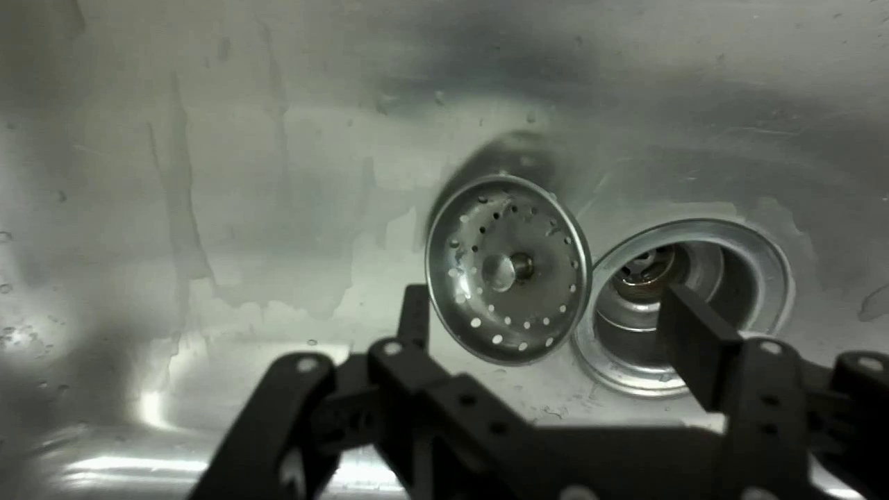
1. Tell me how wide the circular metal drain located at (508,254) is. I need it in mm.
77 mm
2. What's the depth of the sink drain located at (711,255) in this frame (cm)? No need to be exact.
28 cm
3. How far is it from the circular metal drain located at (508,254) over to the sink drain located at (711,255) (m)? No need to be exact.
0.12 m
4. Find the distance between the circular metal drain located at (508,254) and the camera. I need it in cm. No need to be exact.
23 cm
